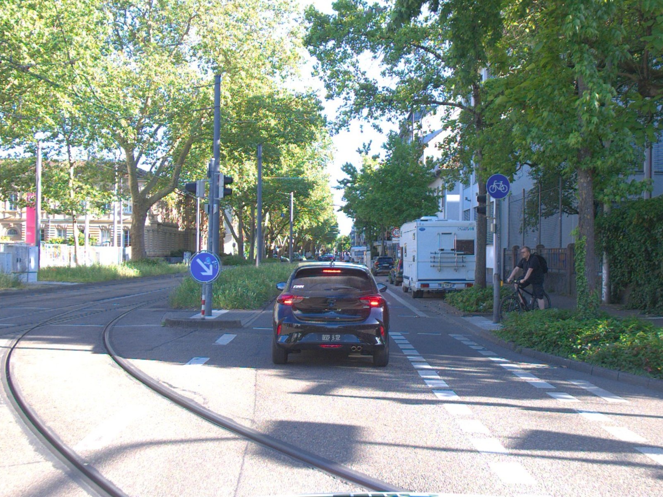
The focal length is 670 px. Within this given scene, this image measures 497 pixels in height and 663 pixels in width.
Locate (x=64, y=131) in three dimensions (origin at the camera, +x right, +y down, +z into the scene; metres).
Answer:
(-13.96, -5.82, 35.34)

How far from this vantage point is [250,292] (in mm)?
19767

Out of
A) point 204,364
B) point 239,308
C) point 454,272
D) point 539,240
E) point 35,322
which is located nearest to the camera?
point 204,364

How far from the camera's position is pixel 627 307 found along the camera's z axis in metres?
19.1

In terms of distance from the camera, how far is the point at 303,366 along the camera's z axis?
9641 mm

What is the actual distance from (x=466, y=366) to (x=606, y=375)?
1.97m

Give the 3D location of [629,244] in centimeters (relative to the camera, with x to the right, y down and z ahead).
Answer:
(818, -11, 1814)

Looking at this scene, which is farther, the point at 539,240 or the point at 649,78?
the point at 539,240

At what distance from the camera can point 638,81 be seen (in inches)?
532

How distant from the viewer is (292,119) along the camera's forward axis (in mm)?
45441

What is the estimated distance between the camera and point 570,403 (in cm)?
738

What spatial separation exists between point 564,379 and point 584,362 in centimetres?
118

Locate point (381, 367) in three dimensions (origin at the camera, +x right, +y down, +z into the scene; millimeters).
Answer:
(684, 1574, 9250)

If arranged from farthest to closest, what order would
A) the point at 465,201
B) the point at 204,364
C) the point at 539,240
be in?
1. the point at 465,201
2. the point at 539,240
3. the point at 204,364

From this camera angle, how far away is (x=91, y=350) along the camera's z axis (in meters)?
11.0

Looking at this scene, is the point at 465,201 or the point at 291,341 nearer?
the point at 291,341

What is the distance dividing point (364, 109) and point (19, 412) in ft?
55.1

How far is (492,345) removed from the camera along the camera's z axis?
42.0 ft

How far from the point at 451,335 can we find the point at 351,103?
10.1 m

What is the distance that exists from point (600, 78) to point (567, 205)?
19.9m

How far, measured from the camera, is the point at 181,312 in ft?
59.4

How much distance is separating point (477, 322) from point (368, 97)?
8.81 m
